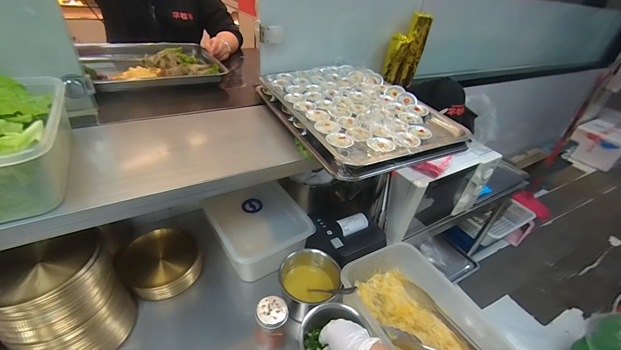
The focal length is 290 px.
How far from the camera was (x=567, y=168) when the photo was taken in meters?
2.012

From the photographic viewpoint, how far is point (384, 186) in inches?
33.48

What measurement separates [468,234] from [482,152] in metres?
1.059

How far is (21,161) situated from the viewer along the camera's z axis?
364 mm

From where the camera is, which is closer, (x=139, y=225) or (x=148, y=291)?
(x=148, y=291)

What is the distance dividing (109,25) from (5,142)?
1.064 meters

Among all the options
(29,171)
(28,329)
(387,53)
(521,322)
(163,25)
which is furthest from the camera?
(521,322)

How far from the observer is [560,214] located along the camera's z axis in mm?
2145

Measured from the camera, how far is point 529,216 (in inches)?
77.91

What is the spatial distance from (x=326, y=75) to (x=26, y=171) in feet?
2.334

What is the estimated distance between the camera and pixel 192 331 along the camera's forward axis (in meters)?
0.626

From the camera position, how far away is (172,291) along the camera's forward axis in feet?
2.245

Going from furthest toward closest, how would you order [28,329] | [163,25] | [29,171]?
[163,25] → [28,329] → [29,171]

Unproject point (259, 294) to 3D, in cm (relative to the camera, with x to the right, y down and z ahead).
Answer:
(-12.4, 28.9, 70.2)

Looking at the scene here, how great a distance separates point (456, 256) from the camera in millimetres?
1690

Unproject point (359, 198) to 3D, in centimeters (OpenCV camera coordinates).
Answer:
(15.0, 7.1, 88.3)

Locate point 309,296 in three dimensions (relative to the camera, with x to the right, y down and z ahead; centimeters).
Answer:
(-0.2, 27.3, 65.3)

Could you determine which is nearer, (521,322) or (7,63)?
(7,63)

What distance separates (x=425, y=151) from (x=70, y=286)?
2.184 feet

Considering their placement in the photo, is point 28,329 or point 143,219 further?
point 143,219

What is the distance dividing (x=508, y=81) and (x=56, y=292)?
6.270ft

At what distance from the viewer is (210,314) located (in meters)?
0.664

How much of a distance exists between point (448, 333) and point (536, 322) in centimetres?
146.9
